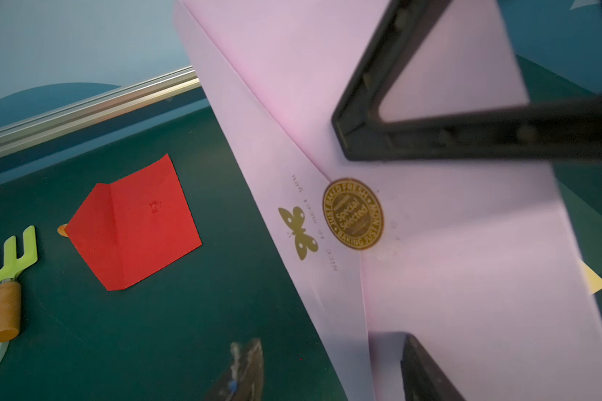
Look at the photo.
From the camera's view, the gold seal is on which side of the lilac envelope: right or left? Answer: left
From the camera's spot, on which side of the lilac envelope should I tell someone to look for the gold seal, right or left? Answer: left
